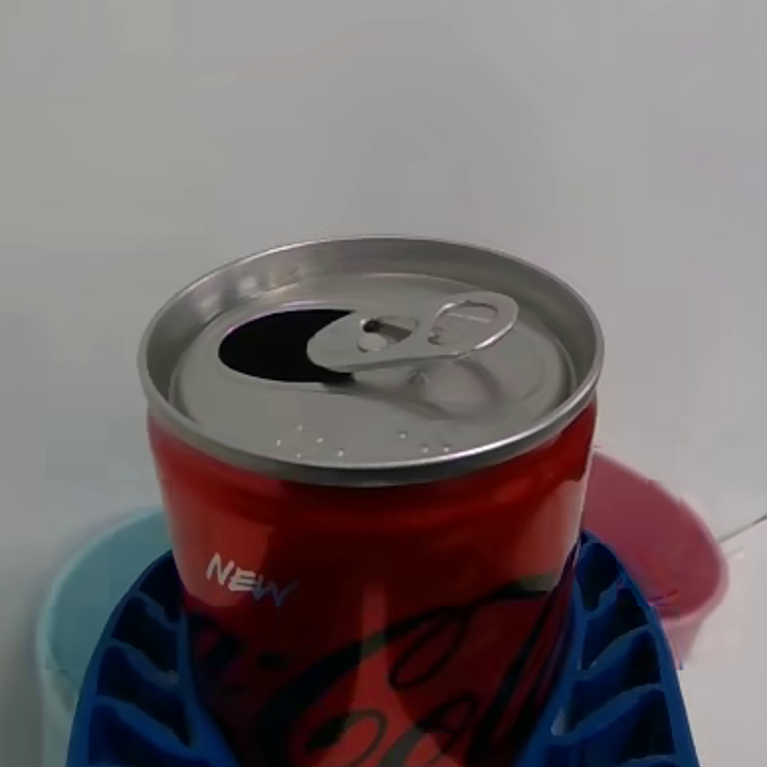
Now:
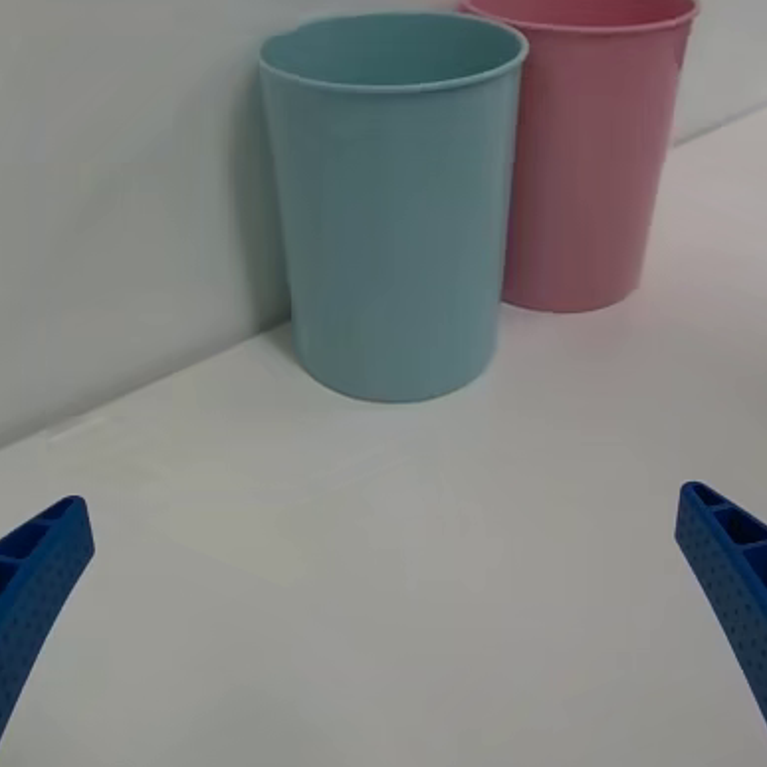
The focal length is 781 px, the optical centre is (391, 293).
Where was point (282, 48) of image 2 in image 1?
[107, 572]
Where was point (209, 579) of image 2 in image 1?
out of view
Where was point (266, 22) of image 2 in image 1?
[95, 518]
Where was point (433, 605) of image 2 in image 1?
out of view
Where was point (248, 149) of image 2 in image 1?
[24, 697]
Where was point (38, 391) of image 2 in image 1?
out of view
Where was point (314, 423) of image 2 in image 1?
out of view
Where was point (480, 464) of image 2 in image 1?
out of view
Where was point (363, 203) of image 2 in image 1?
out of view
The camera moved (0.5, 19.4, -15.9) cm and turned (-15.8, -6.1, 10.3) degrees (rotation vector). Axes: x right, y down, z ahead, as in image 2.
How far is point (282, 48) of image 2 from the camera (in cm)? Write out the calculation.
Same point in image 1: (107, 572)
Lens distortion: small
Corrected for the turn = (107, 572) rotated by (15.8, 6.1, -10.3) degrees = (243, 376)
Disparity in y = 376 - 48 = 328 px
Pixels from centre = 376 - 293 = 83 px
Depth = (focal length * move down - pixels from centre * move ahead) / disparity = (781 * 19.4 - 83 * (-15.9)) / 328 = (15151.4 - (-1319.7)) / 328 = 16471.1 / 328 = 50.2 cm
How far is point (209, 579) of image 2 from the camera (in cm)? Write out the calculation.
Same point in image 1: out of view, so can't triangulate
Depth by eye ≈ 41.8 cm
